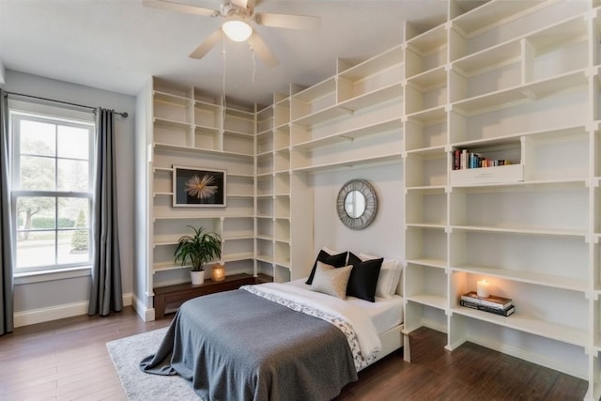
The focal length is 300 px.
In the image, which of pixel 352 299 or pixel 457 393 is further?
pixel 352 299

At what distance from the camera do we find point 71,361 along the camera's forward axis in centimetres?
262

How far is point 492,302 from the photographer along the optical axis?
2.21 metres

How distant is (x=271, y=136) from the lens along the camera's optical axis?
446 cm

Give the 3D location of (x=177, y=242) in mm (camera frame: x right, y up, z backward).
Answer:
(-1612, -556, -3889)

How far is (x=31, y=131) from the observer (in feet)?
11.5

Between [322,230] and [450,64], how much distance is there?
7.54 feet

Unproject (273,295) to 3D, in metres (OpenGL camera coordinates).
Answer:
(-0.25, -0.88, -2.74)

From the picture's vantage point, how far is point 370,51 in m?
2.99

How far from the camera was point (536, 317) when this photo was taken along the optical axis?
215 cm

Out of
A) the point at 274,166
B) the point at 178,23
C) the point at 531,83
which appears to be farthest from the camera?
the point at 274,166

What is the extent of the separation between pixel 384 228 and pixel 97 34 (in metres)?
3.28

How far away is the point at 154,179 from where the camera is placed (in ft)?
12.6

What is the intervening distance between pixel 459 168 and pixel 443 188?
20 cm

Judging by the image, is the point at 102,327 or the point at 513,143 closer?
the point at 513,143

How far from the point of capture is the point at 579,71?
5.73 ft

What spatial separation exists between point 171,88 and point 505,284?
4281 millimetres

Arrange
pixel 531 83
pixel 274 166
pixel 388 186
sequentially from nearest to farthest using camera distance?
1. pixel 531 83
2. pixel 388 186
3. pixel 274 166

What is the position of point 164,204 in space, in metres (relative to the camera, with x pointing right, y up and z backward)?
(-1.80, -0.05, -3.92)

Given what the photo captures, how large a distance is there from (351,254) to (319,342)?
1.39 metres

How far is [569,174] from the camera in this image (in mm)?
2008

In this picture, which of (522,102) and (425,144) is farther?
(425,144)

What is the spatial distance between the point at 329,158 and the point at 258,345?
2.47 meters
